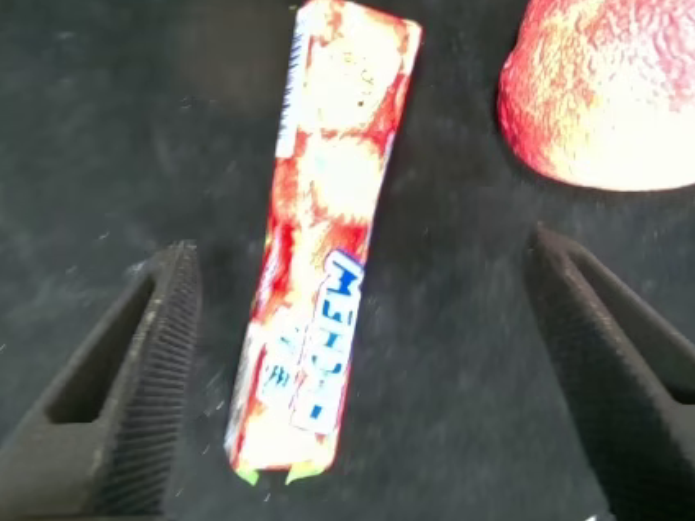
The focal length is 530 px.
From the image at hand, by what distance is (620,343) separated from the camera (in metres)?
0.096

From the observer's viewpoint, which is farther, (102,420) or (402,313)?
(402,313)

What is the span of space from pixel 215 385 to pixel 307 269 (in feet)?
0.157

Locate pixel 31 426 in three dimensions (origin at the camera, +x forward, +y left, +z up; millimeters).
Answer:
(77, 48, -25)

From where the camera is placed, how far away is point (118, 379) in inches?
3.40

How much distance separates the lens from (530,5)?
152 mm

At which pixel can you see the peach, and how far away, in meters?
[664,76], 0.118 meters

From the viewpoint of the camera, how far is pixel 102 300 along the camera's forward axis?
0.137m

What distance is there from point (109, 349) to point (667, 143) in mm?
132

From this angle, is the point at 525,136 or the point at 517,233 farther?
the point at 517,233

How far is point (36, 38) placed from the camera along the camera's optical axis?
0.121 metres

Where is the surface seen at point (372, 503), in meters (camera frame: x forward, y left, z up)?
(0.181, -0.009, -0.084)

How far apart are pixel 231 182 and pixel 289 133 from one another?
0.022m

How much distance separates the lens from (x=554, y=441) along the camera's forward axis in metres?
0.206

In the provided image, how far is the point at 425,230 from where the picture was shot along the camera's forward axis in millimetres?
168

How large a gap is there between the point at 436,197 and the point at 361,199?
0.039m

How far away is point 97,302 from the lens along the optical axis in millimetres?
137

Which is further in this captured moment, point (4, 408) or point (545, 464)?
point (545, 464)
